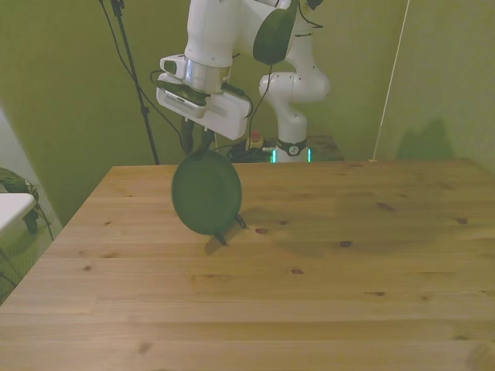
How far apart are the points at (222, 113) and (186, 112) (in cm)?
8.6
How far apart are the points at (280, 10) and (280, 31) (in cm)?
4.1
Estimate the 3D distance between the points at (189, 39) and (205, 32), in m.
0.039
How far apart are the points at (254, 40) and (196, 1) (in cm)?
12.2
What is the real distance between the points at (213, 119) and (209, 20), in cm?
17.2
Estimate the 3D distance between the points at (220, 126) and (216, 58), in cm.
12.4
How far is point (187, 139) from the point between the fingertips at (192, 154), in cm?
4.0
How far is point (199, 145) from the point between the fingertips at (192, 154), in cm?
4.6
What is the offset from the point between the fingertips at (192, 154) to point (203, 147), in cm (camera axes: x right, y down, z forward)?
3.0, -1.2, -4.1
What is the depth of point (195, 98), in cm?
58.1
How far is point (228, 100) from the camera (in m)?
0.546
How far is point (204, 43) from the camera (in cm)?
49.0
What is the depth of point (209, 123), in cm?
58.9
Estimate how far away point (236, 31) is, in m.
0.498
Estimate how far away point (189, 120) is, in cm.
61.9
